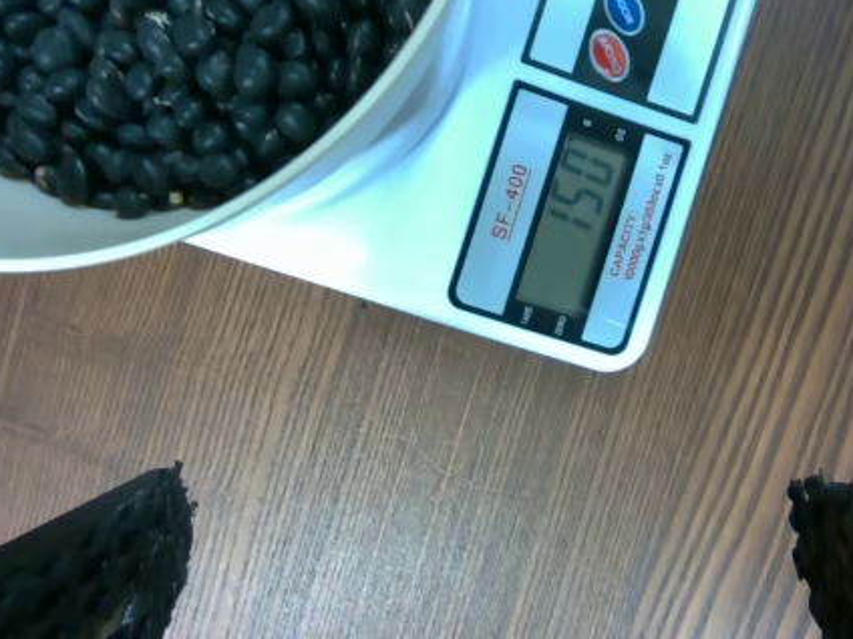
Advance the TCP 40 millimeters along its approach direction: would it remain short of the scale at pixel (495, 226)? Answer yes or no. Yes
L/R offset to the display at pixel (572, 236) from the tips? 19 millimeters to the right.
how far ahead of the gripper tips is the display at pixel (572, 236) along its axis I'd say 107 millimeters.
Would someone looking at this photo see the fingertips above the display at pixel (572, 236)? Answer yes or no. No.
